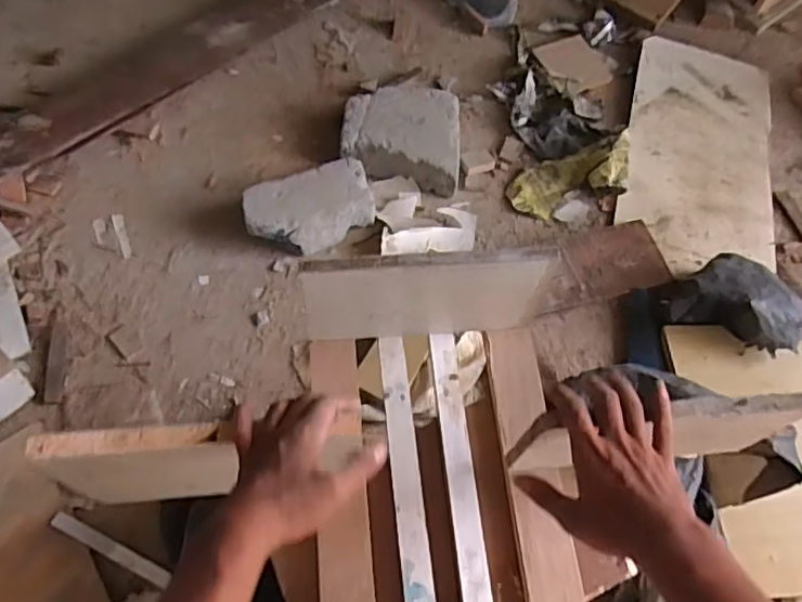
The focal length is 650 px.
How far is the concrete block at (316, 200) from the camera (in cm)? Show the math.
Opposite edges: (247, 230), (372, 193)
True size ≈ 21.1 cm
Size in pixels = √((372 − 247)² + (230 − 193)²) = 130 px
Distance = focal length × true size / size in pixels = 650 × 21.1 / 130 = 105.5 cm
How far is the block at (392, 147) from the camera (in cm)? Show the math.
Opposite edges: (340, 141), (460, 141)
True size ≈ 21.2 cm
Size in pixels = 460 − 340 = 120 px
Distance = focal length × true size / size in pixels = 650 × 21.2 / 120 = 114.8 cm
